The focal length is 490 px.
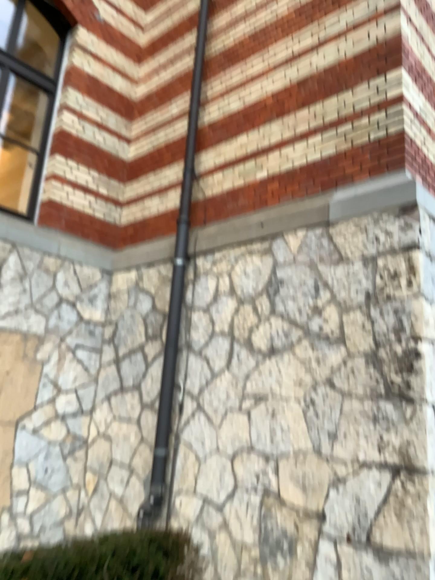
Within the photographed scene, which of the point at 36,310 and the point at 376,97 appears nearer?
the point at 376,97

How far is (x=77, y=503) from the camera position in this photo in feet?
14.2

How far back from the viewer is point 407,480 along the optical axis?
2.68m

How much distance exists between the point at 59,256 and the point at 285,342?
2.49 meters

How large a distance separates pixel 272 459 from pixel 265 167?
2.33m

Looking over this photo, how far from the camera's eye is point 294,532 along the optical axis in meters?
3.05

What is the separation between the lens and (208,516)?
139 inches

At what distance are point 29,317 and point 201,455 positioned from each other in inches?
79.7

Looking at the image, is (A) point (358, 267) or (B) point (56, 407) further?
(B) point (56, 407)

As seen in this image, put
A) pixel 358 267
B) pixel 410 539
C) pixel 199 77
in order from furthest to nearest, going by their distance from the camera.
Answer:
1. pixel 199 77
2. pixel 358 267
3. pixel 410 539

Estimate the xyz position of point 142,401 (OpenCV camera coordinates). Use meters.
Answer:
(-0.67, 1.07, 4.45)

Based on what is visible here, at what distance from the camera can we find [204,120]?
189 inches

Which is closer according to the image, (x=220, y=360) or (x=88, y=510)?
(x=220, y=360)

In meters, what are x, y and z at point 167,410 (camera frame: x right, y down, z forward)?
(-0.41, 1.06, 4.09)

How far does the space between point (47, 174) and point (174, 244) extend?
5.07ft

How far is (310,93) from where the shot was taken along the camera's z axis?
3977 millimetres

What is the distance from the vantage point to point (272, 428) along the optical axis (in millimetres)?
3369

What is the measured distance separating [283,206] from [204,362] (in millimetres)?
1407

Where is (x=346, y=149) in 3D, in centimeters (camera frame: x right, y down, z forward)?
(96, -99, 361)

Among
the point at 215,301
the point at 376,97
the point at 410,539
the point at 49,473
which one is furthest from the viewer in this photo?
the point at 49,473

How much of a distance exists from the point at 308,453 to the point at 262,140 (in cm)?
258

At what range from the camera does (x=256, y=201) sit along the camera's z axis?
4117 millimetres

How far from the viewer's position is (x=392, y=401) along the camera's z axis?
9.31 ft
